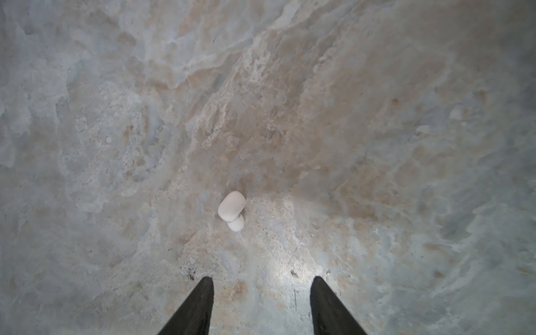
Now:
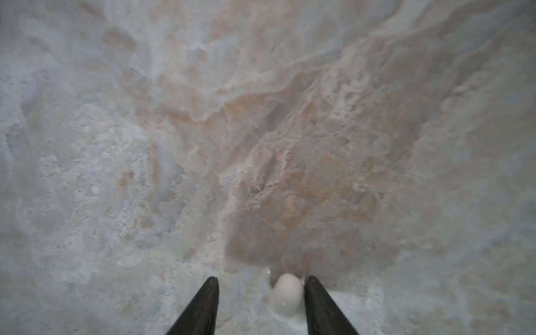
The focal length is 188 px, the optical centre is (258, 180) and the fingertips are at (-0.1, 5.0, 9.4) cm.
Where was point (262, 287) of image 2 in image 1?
[215, 206]
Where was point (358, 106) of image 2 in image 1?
[265, 73]
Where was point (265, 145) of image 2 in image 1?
[212, 102]
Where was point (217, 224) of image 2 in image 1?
[184, 159]
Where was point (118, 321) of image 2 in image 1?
[120, 241]
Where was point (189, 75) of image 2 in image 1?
[167, 59]
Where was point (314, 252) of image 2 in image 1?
[246, 176]
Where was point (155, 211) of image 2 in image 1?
[145, 152]
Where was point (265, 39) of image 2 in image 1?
[209, 34]
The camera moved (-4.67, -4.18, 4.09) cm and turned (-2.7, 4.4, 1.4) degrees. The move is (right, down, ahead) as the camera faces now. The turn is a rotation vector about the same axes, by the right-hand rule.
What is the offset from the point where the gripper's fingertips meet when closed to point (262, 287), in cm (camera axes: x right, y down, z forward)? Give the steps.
In image 1: (215, 206)
Lens distortion: small
Corrected for the turn = (215, 206) rotated by (2.7, -4.4, -1.4) degrees = (200, 199)
Shift in y = 199 - 287 = -88 px
Pixels from centre = 199 - 180 = 19 px
Depth = (focal length * move down - pixels from centre * move ahead) / shift = (188 * (-4.18) - 19 * 4.09) / (-88) = (-785.84 - 77.71) / (-88) = -863.55 / (-88) = 9.8 cm
Right of the camera ≈ 0.2 cm
Down from the camera ≈ 5.2 cm
Offset = (right, down, depth) - fingertips = (0.2, 5.2, 9.8) - (-0.1, 5.0, 9.4) = (0.3, 0.2, 0.4) cm
If I closed now, would that point be between the fingertips? yes
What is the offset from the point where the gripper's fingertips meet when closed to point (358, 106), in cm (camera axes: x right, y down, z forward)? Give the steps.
In image 1: (265, 73)
Lens distortion: small
Corrected for the turn = (265, 73) rotated by (2.7, -4.4, -1.4) degrees = (248, 61)
Shift in x = 248 - 358 = -110 px
Pixels from centre = 248 - 258 = -10 px
Depth = (focal length * move right - pixels from centre * move ahead) / shift = (188 * (-4.67) - (-10) * 4.09) / (-110) = (-877.96 - (-40.9)) / (-110) = -837.06 / (-110) = 7.6 cm
Right of the camera ≈ 4.1 cm
Down from the camera ≈ -2.8 cm
Offset = (right, down, depth) - fingertips = (4.1, -2.8, 7.6) - (-0.1, 5.0, 9.4) = (4.2, -7.8, -1.8) cm
If I closed now, would that point be between the fingertips? no
